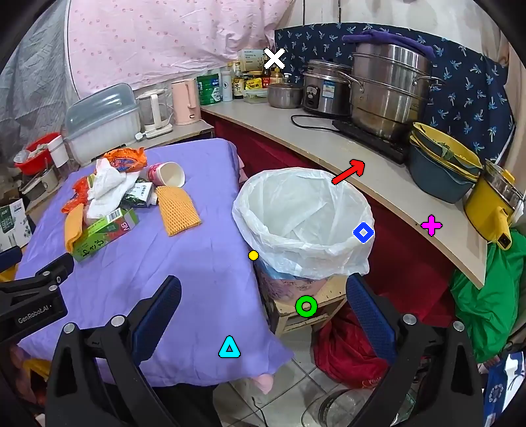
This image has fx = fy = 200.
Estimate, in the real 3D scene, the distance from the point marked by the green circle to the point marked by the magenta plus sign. The distance is about 0.36 m.
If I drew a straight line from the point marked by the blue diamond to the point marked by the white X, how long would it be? Roughly 1.41 m.
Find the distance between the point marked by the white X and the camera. It's roughly 1.10 m from the lens.
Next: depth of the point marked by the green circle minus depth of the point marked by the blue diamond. Something like 0.17 m.
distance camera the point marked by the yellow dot Looks like 0.37 m.
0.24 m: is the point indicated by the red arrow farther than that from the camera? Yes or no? yes
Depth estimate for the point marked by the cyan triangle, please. Around 0.22 m.
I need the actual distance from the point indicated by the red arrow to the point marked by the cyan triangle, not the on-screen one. They're about 0.50 m apart.
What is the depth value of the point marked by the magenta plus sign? Looks like 0.32 m.
